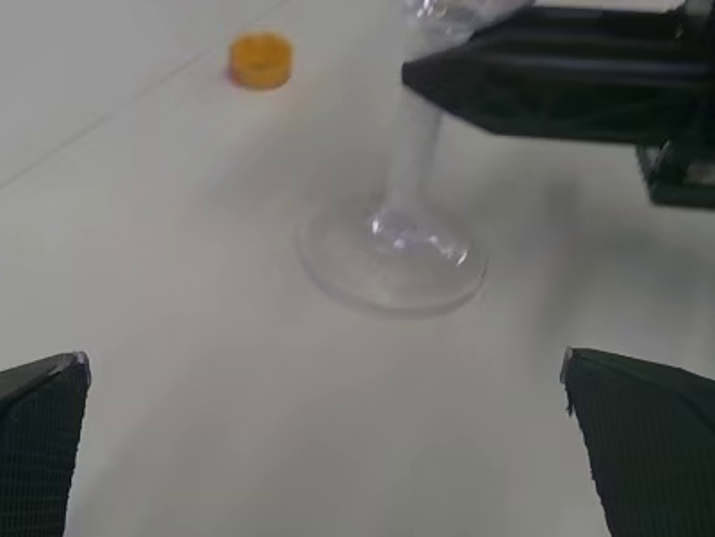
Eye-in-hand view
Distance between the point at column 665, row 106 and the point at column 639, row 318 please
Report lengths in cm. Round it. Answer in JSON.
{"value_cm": 10}

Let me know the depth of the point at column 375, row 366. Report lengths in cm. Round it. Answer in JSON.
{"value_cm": 22}

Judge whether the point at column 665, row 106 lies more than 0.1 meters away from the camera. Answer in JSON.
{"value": true}

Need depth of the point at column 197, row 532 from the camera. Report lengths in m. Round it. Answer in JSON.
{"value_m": 0.17}

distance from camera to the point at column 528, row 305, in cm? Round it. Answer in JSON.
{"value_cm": 25}

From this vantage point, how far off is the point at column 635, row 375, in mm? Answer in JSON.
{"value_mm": 91}

